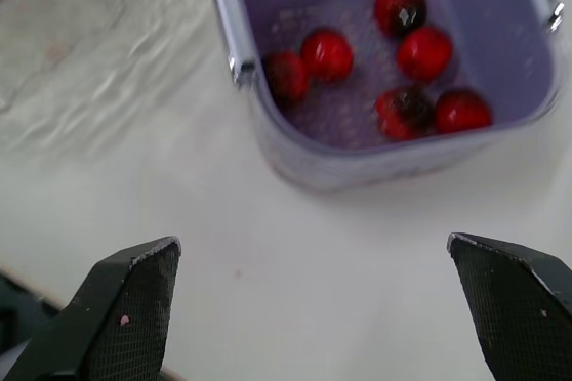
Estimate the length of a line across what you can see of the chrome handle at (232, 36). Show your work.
True size ≈ 1.2 cm
Endpoints: (223, 39), (250, 33)
Size in the image = sqrt((250 - 223)^2 + (39 - 33)^2) = 28 px
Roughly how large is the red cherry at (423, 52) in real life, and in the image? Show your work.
True size ≈ 2.8 cm
Endpoints: (407, 36), (442, 71)
Size in the image = sqrt((442 - 407)^2 + (71 - 36)^2) = 49 px
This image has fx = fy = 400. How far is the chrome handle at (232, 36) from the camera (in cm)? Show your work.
Distance from the camera = focal length * true size / size in the image = 400 * 1.2 / 28 = 17.1 cm
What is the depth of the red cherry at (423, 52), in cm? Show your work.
Distance from the camera = focal length * true size / size in the image = 400 * 2.8 / 49 = 22.9 cm
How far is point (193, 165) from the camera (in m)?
0.24
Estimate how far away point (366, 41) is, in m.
0.25
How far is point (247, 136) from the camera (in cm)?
24.6
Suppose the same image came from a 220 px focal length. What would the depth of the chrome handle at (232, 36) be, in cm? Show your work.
Distance from the camera = focal length * true size / size in the image = 220 * 1.2 / 28 = 9.4 cm
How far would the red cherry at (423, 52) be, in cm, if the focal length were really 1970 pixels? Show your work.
Distance from the camera = focal length * true size / size in the image = 1970 * 2.8 / 49 = 112.6 cm
